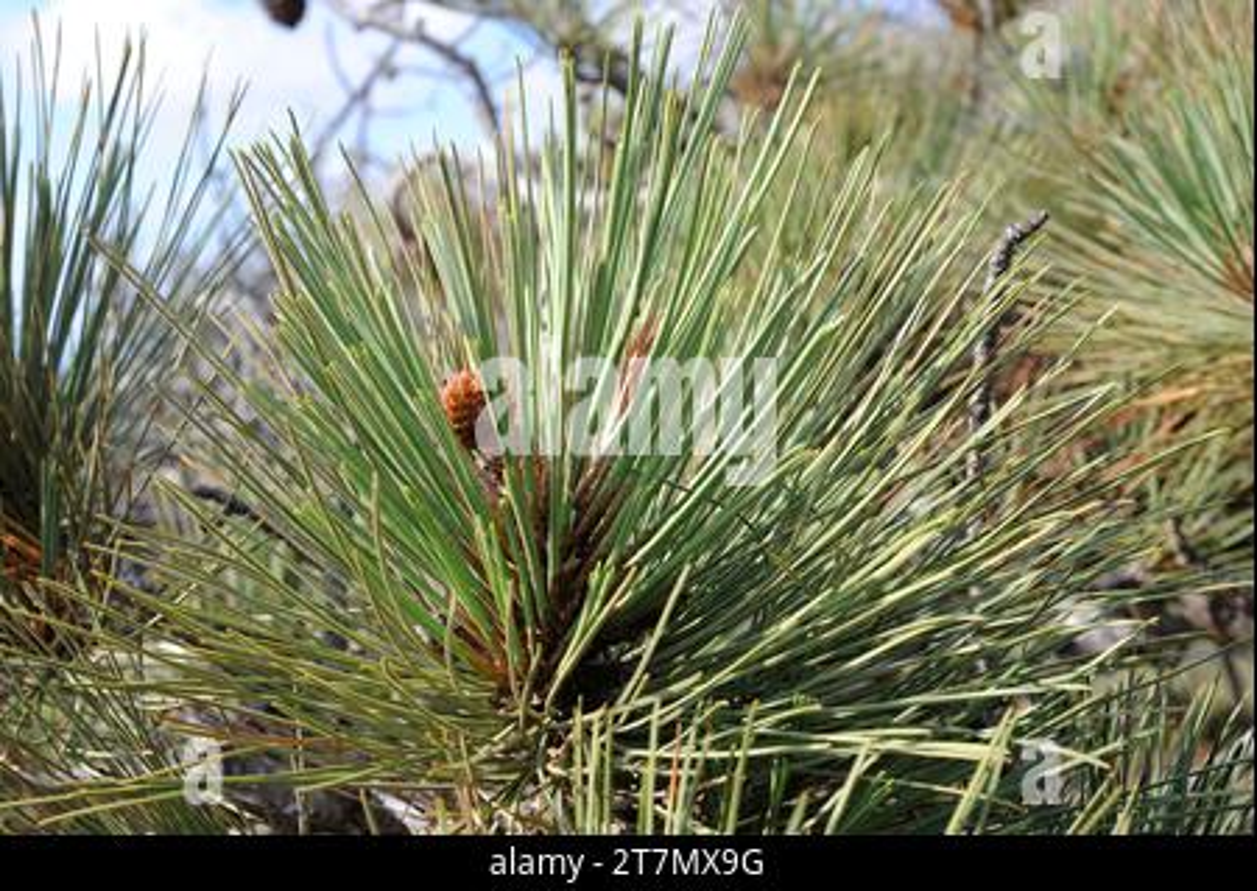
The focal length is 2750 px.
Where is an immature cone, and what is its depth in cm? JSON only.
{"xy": [462, 403], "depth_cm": 105.7}
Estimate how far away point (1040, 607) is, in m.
1.107
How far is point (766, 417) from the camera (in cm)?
105.9
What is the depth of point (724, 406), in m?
1.050
